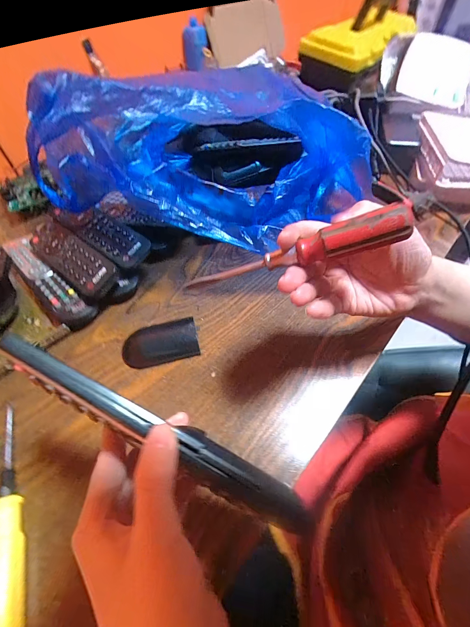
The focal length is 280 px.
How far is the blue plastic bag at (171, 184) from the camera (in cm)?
36.1
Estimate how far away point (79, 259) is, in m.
0.33
